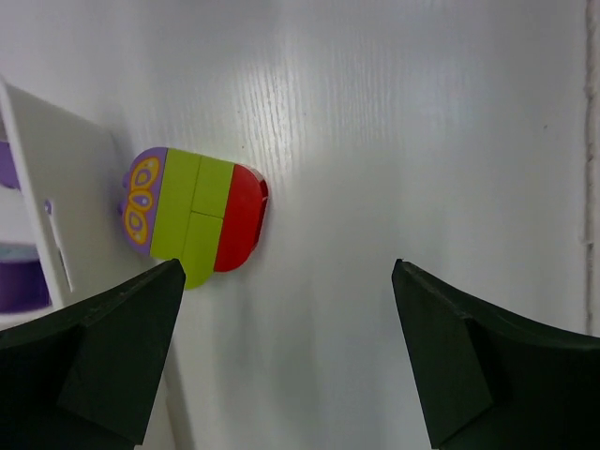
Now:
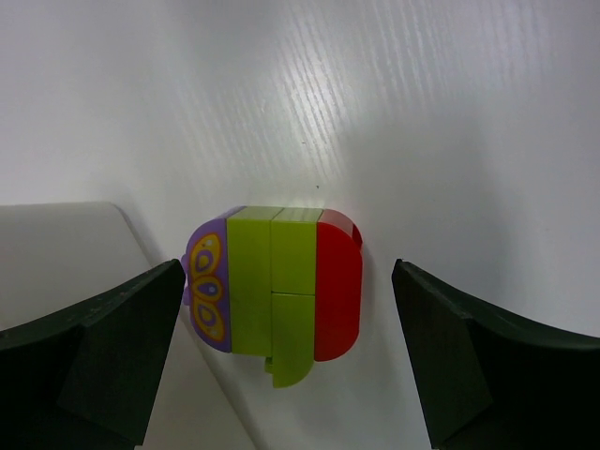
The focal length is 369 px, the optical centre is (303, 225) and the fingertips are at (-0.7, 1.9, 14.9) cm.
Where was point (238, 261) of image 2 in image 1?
[170, 182]
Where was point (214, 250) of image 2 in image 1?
[153, 171]
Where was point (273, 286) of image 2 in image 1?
[193, 207]
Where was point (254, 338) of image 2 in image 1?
[169, 246]
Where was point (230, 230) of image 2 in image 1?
[169, 157]
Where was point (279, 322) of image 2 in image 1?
[192, 236]
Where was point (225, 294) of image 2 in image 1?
[154, 207]
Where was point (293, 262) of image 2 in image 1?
[211, 191]
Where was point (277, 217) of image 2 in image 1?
[207, 155]
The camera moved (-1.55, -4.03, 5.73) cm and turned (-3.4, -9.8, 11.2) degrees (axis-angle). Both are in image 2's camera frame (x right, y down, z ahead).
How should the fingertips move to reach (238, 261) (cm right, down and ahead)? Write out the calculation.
Same point in image 1: (170, 182)
Lens distortion: small
With the camera's turn undone = (170, 182) rotated by (3.4, 9.8, -11.2) degrees = (229, 182)
Shift in y = 182 − 261 = -79 px
Pixels from centre = 182 − 225 = -43 px
Depth = (focal length × move down − pixels from centre × move ahead) ÷ shift = (369 × (-4.03) − (-43) × 5.73) ÷ (-79) = (-1487.07 − (-246.39)) ÷ (-79) = -1240.68 ÷ (-79) = 15.7 cm
Right of the camera = (x − centre x) × depth ÷ focal length = (238 − 303) × 15.7 ÷ 369 = -2.8 cm
Down from the camera = (y − centre y) × depth ÷ focal length = (261 − 225) × 15.7 ÷ 369 = 1.5 cm
From the fingertips = (right, down, depth) − fingertips = (-2.8, 1.5, 15.7) − (-0.7, 1.9, 14.9) = (-2.1, -0.4, 0.8) cm
Would closing now pinch that exact spot? maybe
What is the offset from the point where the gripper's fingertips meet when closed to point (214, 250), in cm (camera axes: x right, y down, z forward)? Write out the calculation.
Same point in image 1: (153, 171)
Lens distortion: small
With the camera's turn undone = (153, 171) rotated by (3.4, 9.8, -11.2) degrees = (212, 175)
Shift in y = 175 − 250 = -75 px
Pixels from centre = 175 − 225 = -50 px
Depth = (focal length × move down − pixels from centre × move ahead) ÷ shift = (369 × (-4.03) − (-50) × 5.73) ÷ (-75) = (-1487.07 − (-286.5)) ÷ (-75) = -1200.57 ÷ (-75) = 16.0 cm
Right of the camera = (x − centre x) × depth ÷ focal length = (214 − 303) × 16.0 ÷ 369 = -3.9 cm
Down from the camera = (y − centre y) × depth ÷ focal length = (250 − 225) × 16.0 ÷ 369 = 1.1 cm
From the fingertips = (right, down, depth) − fingertips = (-3.9, 1.1, 16.0) − (-0.7, 1.9, 14.9) = (-3.2, -0.8, 1.1) cm
Would closing now pinch that exact spot? maybe
